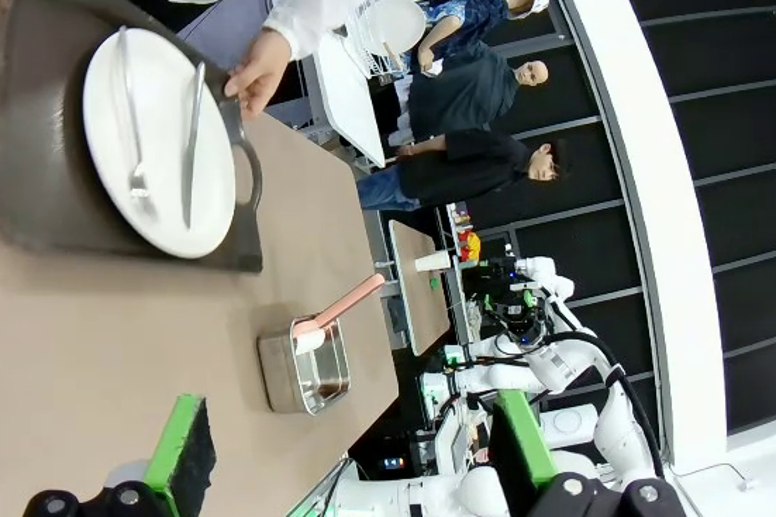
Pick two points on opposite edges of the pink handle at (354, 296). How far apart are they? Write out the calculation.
Actual size ≈ 10.7 cm
Opposite edges: (317, 323), (382, 277)
Size in the image = √((382 − 317)² + (323 − 277)²) = 80 px
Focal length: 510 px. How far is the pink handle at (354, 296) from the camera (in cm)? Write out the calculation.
Depth = focal length × actual size ÷ size in the image = 510 × 10.7 ÷ 80 = 68.2 cm
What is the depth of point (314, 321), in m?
0.674
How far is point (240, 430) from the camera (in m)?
0.556
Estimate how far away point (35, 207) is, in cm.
34.6
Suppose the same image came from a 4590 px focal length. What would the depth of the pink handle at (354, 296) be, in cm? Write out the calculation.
Depth = focal length × actual size ÷ size in the image = 4590 × 10.7 ÷ 80 = 613.9 cm
